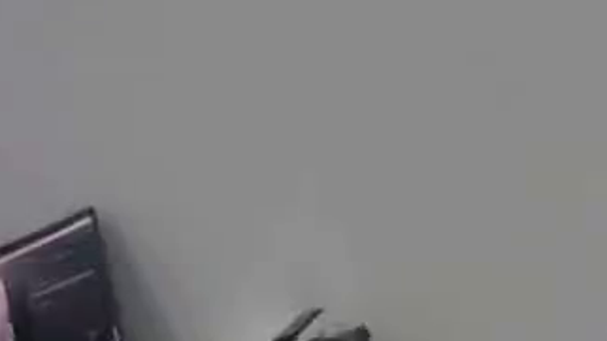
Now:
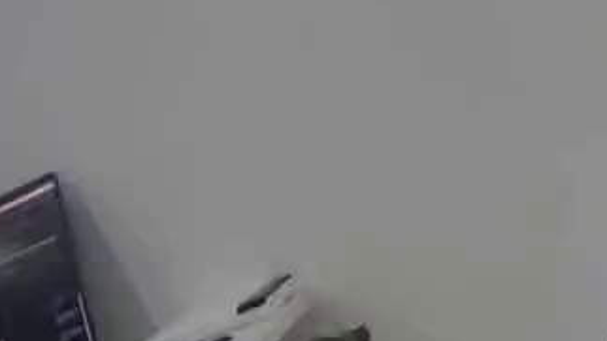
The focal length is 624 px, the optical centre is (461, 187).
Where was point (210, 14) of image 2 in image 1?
[247, 56]
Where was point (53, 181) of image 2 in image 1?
[91, 216]
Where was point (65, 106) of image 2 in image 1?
[104, 144]
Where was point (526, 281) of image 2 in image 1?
[554, 320]
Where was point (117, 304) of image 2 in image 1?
[150, 337]
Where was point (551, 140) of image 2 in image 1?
[579, 182]
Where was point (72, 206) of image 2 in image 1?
[109, 239]
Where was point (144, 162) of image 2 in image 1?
[179, 199]
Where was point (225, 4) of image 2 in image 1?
[262, 48]
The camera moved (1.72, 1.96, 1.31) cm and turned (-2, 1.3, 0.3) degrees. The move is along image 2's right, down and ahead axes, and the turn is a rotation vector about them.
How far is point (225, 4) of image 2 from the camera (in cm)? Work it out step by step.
In image 1: (262, 48)
Lens distortion: small
Corrected for the turn = (262, 48) rotated by (2, -1.3, -0.3) degrees = (244, 25)
Parallax in y = 25 − 4 = 21 px
Pixels from centre = 25 − 187 = -162 px
Depth = (focal length × move down − pixels from centre × move ahead) / parallax = (624 × 1.96 − (-162) × 1.31) / 21 = (1223.04 − (-212.22)) / 21 = 1435.26 / 21 = 68.3 cm
